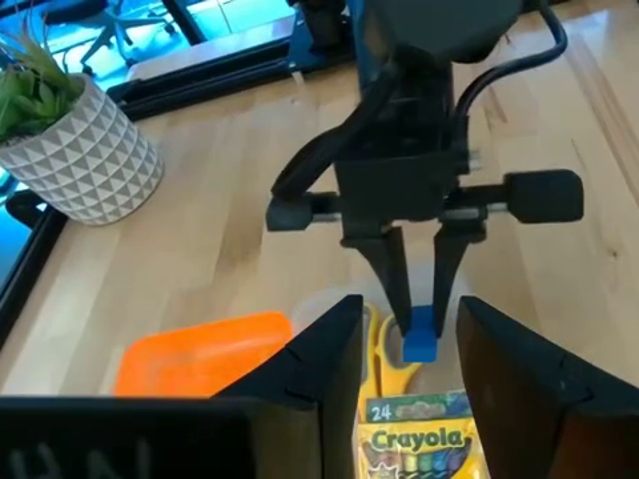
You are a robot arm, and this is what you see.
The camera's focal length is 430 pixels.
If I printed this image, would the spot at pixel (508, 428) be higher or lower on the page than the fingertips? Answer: Lower
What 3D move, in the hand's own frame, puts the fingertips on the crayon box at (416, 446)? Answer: Right 1.4 cm; down 13.4 cm; forward 9.2 cm
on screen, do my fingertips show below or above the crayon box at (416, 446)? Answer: Above
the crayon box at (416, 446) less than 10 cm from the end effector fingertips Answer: No
